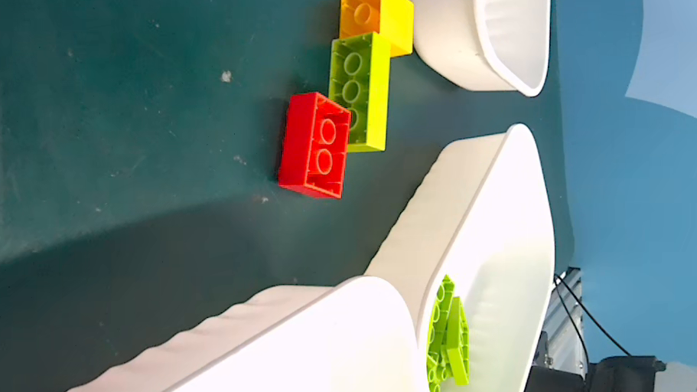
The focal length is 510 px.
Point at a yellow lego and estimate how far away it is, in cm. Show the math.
Position in the image: (373, 6)
Opposite edges: (340, 18), (413, 20)
Size in pixels = √((413 − 340)² + (20 − 18)²) = 73 px
True size ≈ 4.6 cm
Distance from the camera = focal length × true size ÷ size in pixels = 510 × 4.6 ÷ 73 = 32.1 cm
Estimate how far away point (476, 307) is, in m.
0.460
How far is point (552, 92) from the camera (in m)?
0.735
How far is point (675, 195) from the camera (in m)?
0.721
